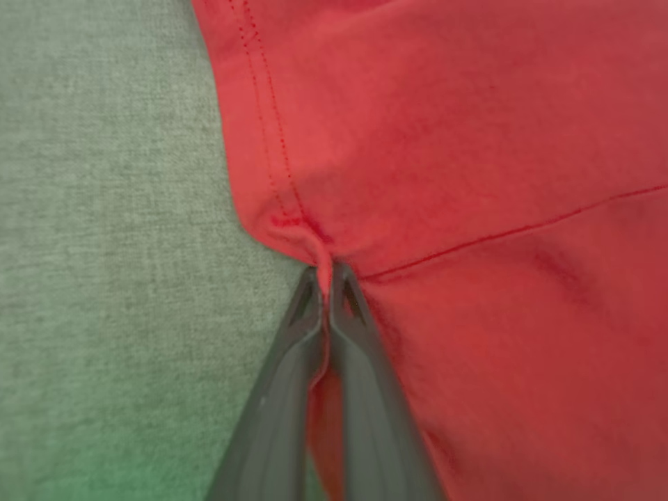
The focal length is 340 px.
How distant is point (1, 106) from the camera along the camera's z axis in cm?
9.1

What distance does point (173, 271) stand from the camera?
3.38 inches

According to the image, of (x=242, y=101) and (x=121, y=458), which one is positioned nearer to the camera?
(x=121, y=458)

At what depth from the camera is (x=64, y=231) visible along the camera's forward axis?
8.3 cm

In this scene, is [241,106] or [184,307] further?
[241,106]

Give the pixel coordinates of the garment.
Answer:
[502, 173]

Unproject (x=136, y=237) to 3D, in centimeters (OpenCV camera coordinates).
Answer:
(-5.2, -0.3, 8.7)

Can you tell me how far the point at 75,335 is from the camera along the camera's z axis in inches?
3.01

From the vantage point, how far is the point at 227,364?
8.2 centimetres

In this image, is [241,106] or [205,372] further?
[241,106]

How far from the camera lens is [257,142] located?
102 mm

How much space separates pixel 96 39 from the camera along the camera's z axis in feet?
0.347

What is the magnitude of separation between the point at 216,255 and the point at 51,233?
0.043 m

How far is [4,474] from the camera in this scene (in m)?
0.065

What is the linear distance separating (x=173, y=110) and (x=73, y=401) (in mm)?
85

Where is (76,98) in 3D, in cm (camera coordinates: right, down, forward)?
(-7.7, -4.6, 9.6)

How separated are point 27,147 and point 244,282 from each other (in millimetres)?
72
